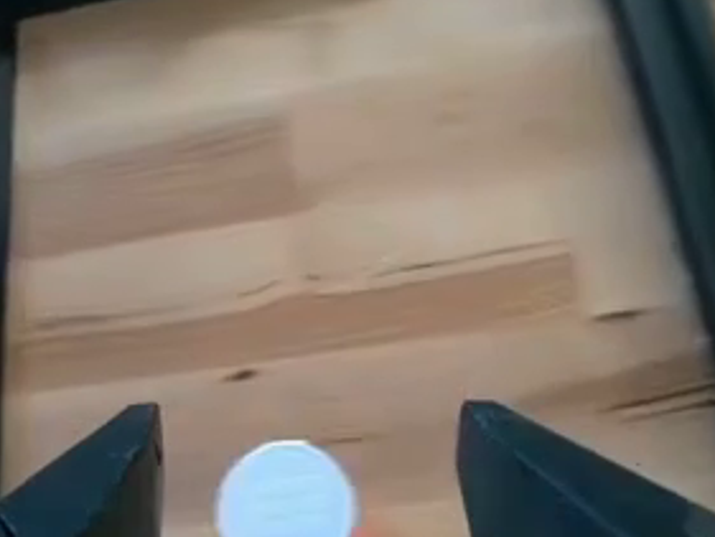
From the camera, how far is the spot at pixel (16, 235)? 0.262 metres.
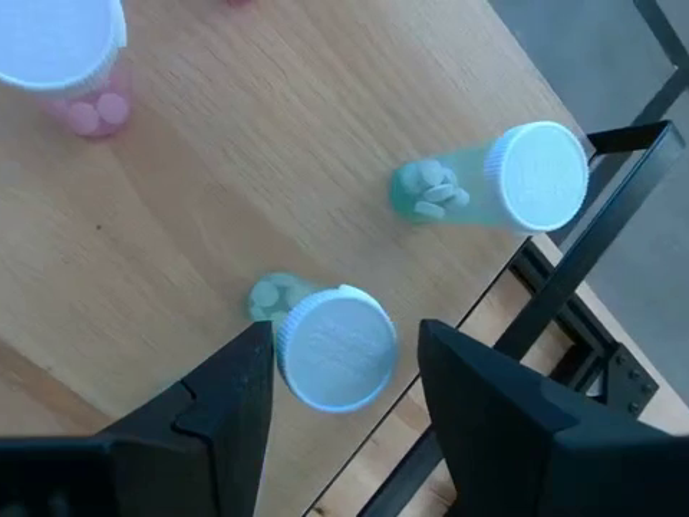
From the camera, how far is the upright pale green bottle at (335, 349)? 0.101 metres.
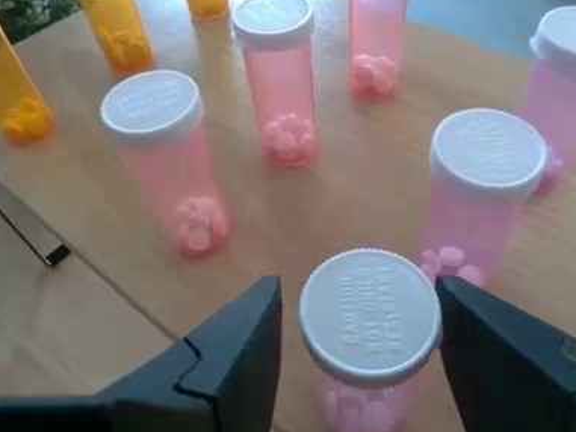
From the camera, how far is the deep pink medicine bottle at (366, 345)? 0.086 metres.
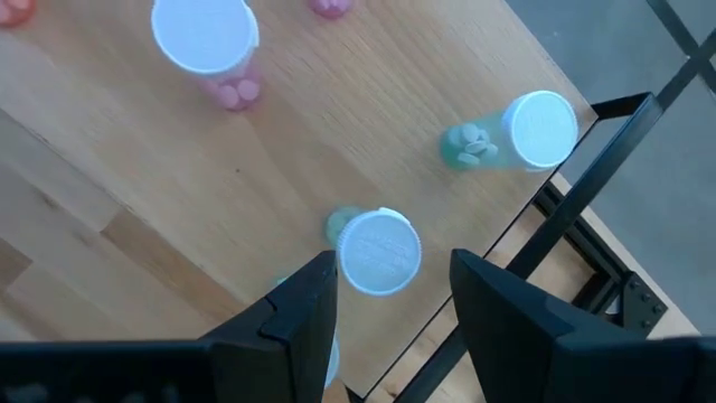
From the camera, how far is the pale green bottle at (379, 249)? 0.113 metres.
